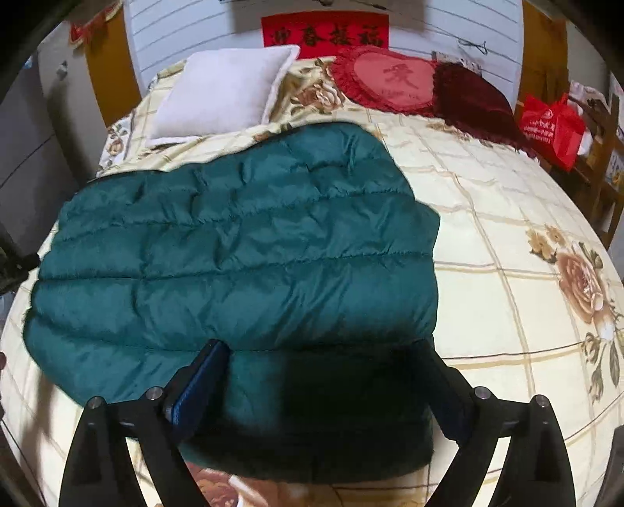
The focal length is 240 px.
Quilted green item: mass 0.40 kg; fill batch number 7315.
Question: camera to the red heart-shaped cushion near [390, 78] distance pls
Answer: About 602mm

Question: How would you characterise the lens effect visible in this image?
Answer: Wide-angle, with curved distortion and dark corners.

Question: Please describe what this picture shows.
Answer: A dark green quilted item lies on a bed with a floral cream cover and several cushions, while two black gripper arms reach in from the bottom of the view.

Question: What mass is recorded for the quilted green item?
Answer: The recorded mass of the quilted green item is 0.40 kg.

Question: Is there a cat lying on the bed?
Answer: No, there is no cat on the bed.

